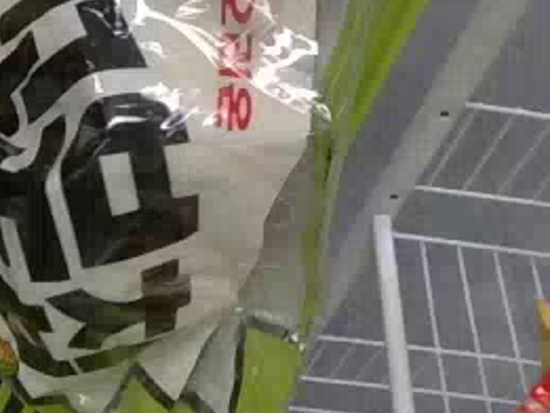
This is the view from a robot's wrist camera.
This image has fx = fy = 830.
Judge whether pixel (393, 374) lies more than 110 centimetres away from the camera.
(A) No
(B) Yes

A

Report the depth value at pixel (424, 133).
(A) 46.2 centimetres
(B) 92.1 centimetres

A

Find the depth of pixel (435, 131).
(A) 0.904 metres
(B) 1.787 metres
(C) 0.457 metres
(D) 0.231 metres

C

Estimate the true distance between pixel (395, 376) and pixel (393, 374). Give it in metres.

0.004 metres

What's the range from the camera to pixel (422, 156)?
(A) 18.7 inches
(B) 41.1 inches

A

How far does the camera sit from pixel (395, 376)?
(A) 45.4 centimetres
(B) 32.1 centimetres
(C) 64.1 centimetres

A

